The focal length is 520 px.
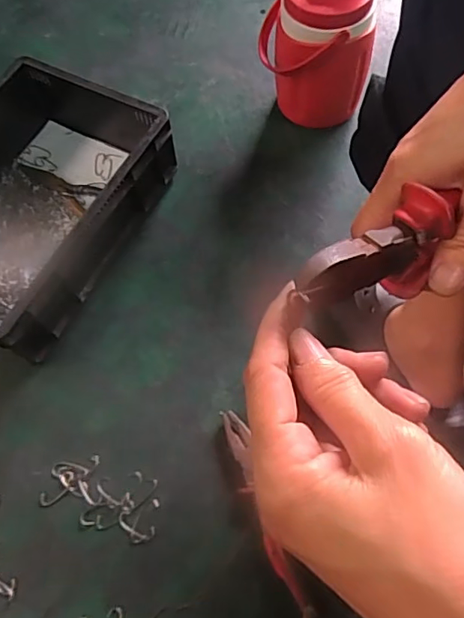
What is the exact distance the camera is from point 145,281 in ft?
2.162

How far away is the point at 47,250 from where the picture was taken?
69.4cm

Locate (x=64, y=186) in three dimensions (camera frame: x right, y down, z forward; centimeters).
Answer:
(-23.4, -17.2, 70.9)

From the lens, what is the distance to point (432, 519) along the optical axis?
0.160 meters

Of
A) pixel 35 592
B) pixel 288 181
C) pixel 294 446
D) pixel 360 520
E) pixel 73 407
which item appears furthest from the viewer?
pixel 288 181

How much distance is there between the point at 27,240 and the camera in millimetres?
701

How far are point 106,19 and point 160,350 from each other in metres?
0.617

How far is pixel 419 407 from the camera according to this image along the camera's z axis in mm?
199

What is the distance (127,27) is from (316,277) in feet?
2.732

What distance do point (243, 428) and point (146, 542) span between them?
147 millimetres

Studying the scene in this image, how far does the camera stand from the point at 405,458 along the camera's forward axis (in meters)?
0.168

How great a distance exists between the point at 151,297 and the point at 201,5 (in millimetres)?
551

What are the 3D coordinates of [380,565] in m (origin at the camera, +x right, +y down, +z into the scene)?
(0.042, 0.072, 0.160)

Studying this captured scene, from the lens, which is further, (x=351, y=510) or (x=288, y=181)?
(x=288, y=181)

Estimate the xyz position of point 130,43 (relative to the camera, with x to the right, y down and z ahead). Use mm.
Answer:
(-170, -448, 831)

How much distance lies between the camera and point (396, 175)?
23.4 centimetres

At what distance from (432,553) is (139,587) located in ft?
1.528

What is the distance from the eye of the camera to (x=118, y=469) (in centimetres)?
59.1

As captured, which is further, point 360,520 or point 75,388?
point 75,388

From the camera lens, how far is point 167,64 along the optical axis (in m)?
0.799

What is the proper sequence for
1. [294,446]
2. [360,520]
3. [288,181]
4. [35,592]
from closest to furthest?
[360,520] → [294,446] → [35,592] → [288,181]

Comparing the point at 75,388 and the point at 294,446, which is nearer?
the point at 294,446

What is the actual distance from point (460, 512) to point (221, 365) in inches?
18.39
